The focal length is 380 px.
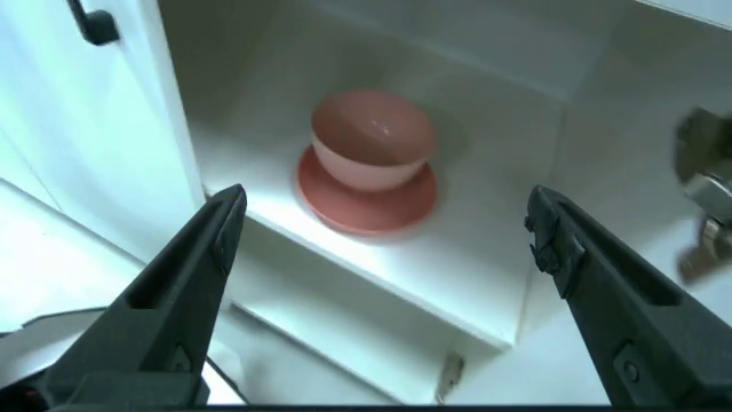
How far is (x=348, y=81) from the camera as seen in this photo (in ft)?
1.88

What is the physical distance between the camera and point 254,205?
0.41m

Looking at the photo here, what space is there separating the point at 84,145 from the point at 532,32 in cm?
66.1

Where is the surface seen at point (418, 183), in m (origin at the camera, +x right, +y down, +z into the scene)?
(0.067, -0.026, 0.438)

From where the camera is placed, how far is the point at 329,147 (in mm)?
430

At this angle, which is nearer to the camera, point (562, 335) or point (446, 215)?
point (562, 335)

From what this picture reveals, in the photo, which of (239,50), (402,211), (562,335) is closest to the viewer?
(562,335)

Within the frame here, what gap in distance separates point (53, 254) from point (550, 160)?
3.150 feet

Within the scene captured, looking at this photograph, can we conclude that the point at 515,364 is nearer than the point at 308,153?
Yes

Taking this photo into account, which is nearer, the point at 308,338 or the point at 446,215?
the point at 446,215

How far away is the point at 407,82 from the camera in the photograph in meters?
0.59

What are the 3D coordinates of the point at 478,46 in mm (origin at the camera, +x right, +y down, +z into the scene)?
(212, -287, 660)

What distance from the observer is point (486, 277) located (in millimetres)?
391

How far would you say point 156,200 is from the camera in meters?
0.44

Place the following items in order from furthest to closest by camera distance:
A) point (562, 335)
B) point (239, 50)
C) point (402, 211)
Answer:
point (239, 50), point (402, 211), point (562, 335)

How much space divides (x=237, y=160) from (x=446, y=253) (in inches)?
10.66

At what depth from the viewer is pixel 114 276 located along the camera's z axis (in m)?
0.76

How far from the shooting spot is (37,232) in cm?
79.0

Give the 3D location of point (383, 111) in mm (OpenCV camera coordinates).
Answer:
(27, -113, 442)

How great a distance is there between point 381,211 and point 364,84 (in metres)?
0.25

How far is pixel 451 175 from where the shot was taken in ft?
1.56

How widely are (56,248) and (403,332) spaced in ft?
2.43

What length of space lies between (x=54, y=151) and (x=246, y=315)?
430 millimetres
